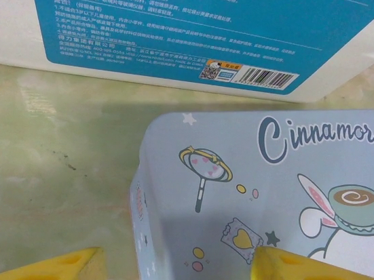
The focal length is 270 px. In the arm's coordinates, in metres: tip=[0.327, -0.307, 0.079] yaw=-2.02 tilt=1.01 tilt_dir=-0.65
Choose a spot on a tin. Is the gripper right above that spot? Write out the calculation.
Tin: pixel (264, 202)
Spot straight below the gripper: (178, 244)
Error right in the picture ≈ 0.032 m
Error up in the picture ≈ 0.017 m
Picture right, in the arm's axes = (cos(yaw), sin(yaw)) = (cos(-2.02), sin(-2.02)) = (-0.434, -0.901)
Picture up, in the arm's axes = (-sin(yaw), cos(yaw)) = (0.901, -0.434)
Move = error right × picture right + error up × picture up = 0.032 × (-0.434, -0.901) + 0.017 × (0.901, -0.434) = (0.001, -0.036) m
Goal = tip + move = (0.327, -0.307) + (0.001, -0.036) = (0.328, -0.343) m
Distance to move = √(0.001² + (-0.036)²) = 0.036 m
Lined up (within 0.02 m)? 0.036 ≥ 0.02, so no
